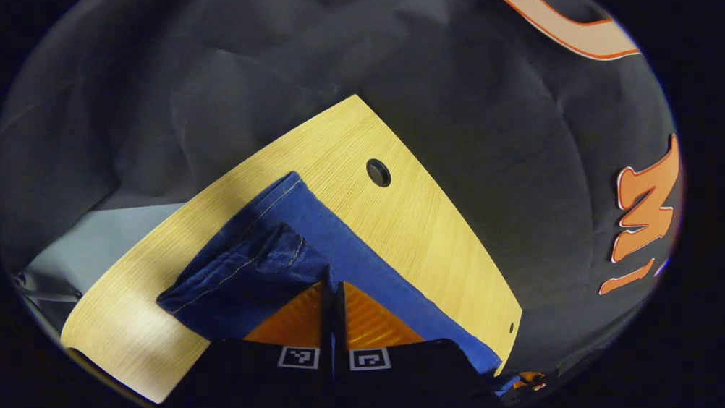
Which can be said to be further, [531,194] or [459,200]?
[459,200]

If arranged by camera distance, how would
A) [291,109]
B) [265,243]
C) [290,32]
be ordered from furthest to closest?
[291,109] → [290,32] → [265,243]

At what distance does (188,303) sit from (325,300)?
0.151 meters

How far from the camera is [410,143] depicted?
21.03 inches

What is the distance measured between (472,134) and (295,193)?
0.363 m

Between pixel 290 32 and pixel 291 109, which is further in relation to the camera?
pixel 291 109

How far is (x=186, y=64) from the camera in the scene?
0.340m

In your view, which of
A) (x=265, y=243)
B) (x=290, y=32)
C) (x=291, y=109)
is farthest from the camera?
(x=291, y=109)

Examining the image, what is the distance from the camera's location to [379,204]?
1.346 ft

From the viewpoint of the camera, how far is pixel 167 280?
156mm

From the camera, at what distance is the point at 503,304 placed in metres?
0.653

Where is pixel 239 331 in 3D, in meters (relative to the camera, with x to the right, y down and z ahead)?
(-0.110, 0.143, 0.167)

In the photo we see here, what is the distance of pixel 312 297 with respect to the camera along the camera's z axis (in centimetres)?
12.0

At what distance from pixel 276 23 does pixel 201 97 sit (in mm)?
301

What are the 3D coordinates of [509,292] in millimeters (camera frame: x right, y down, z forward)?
(590, 405, 718)

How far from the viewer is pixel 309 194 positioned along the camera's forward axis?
309 mm

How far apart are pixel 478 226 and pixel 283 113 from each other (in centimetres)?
64.8

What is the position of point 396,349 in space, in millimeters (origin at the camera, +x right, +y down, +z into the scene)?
(15, 61, 69)

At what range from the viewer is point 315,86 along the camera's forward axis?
48.0cm

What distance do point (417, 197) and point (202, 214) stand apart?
1.364 feet

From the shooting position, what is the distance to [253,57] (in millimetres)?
397

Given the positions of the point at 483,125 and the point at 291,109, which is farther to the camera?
the point at 291,109
